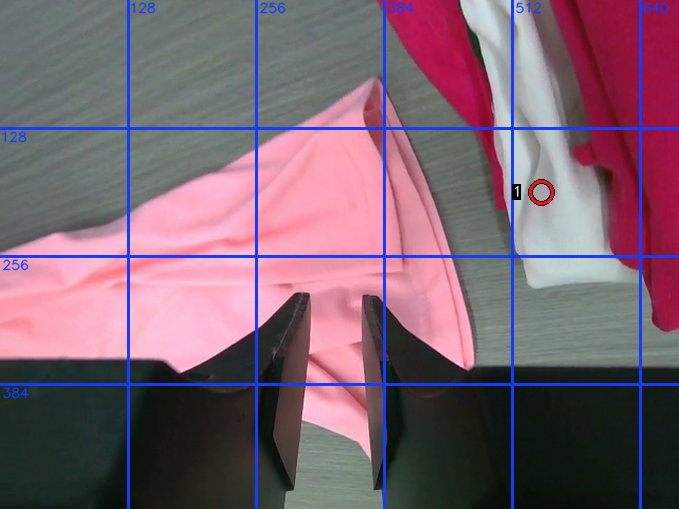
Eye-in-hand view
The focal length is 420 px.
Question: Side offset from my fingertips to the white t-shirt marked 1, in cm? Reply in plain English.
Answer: Measured sideways from the fingers, the position of the white t-shirt marked 1 is 8.2 cm right.

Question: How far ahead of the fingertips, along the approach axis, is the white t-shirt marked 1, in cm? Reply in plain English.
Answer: In the pointing direction, the distance still to close between the jaws and the white t-shirt marked 1 is 4.2 cm.

